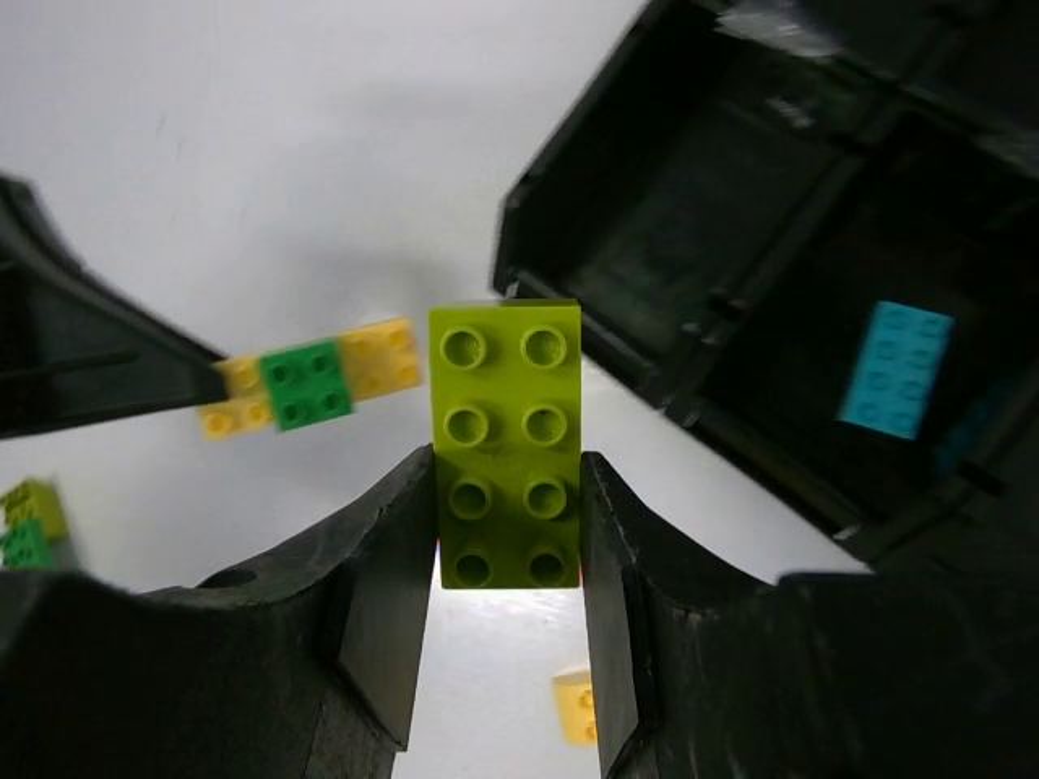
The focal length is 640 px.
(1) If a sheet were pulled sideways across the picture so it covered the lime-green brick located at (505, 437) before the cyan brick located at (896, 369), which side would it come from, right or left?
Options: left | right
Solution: left
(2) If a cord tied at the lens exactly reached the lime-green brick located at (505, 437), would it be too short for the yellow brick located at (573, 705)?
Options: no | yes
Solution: yes
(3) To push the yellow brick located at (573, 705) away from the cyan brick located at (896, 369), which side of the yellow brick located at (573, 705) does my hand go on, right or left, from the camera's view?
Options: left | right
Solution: right
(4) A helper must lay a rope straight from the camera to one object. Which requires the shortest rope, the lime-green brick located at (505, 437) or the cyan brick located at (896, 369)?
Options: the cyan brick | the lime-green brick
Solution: the lime-green brick
